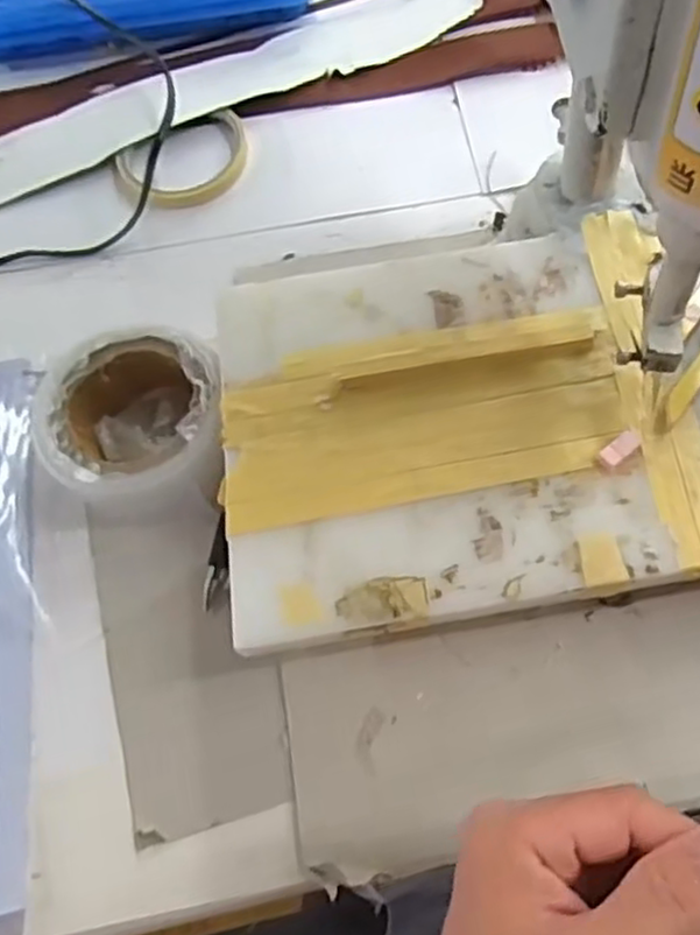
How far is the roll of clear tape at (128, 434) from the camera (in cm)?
42.8
